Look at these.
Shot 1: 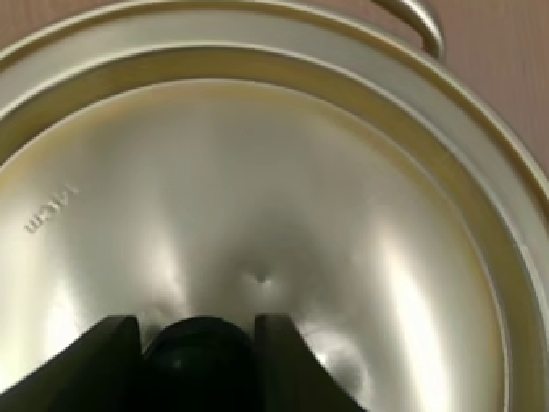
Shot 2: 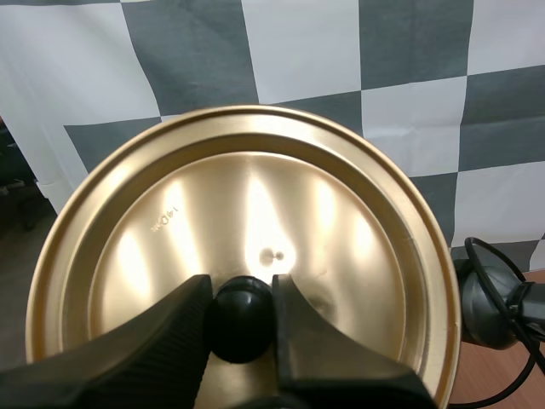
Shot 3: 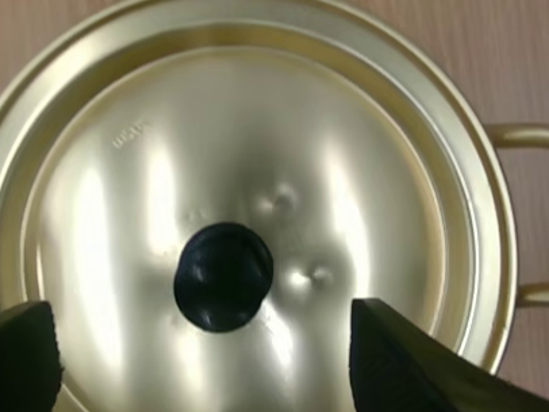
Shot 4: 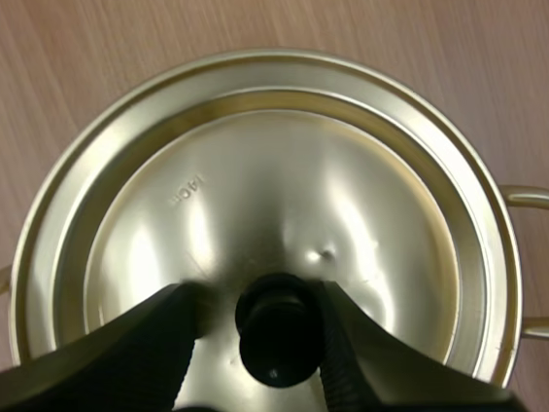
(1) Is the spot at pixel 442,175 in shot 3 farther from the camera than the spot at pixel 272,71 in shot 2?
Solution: No
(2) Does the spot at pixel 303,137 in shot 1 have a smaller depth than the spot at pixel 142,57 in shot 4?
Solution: Yes
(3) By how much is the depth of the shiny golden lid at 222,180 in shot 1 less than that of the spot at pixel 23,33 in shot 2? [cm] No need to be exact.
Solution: 29
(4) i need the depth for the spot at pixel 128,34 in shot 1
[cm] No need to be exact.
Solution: 14
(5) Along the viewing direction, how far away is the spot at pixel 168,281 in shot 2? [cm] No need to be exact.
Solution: 16
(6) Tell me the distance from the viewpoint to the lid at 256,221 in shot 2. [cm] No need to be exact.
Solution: 17
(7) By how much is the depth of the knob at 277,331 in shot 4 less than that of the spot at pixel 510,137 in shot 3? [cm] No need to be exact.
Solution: 5
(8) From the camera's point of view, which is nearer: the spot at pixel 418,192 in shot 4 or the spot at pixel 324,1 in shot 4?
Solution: spot at pixel 418,192 in shot 4
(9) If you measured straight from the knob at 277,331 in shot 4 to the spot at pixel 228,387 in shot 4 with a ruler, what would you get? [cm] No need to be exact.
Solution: 4
